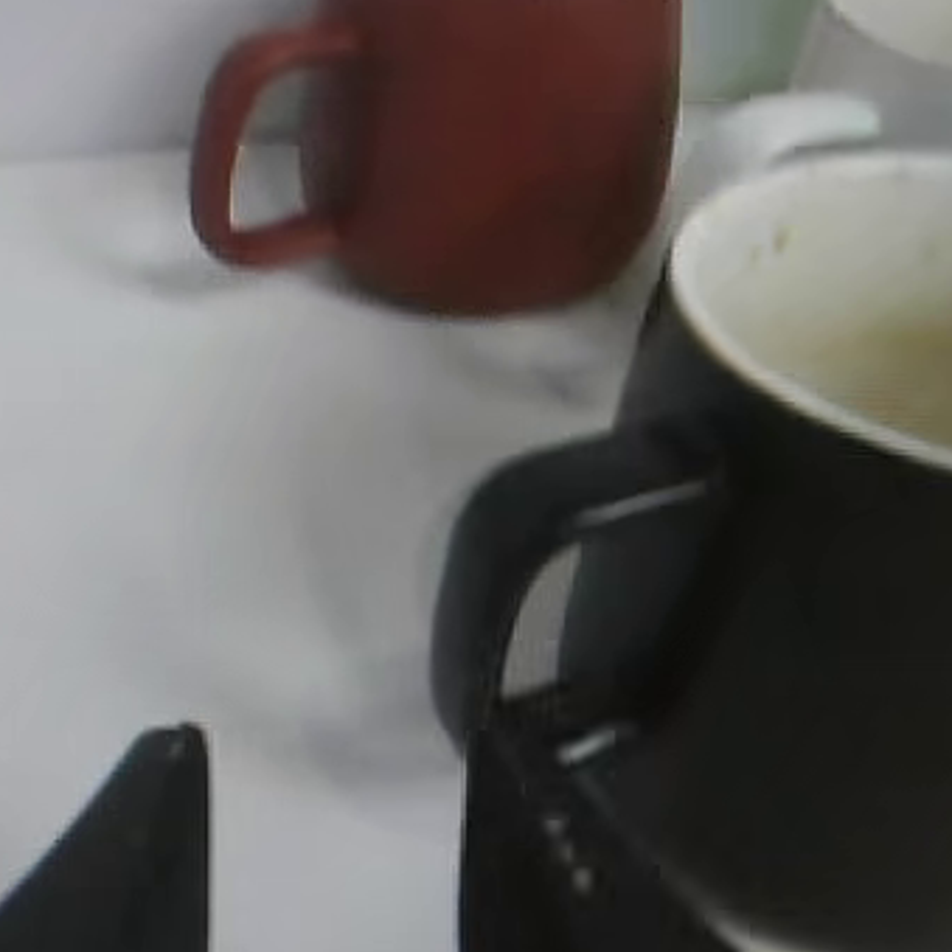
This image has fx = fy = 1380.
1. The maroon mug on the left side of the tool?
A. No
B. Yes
A. No
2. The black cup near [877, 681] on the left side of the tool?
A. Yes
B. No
B. No
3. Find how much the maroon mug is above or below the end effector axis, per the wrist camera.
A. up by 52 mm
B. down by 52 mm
A. up by 52 mm
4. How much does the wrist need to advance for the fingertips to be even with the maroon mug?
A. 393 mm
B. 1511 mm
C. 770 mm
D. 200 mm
D. 200 mm
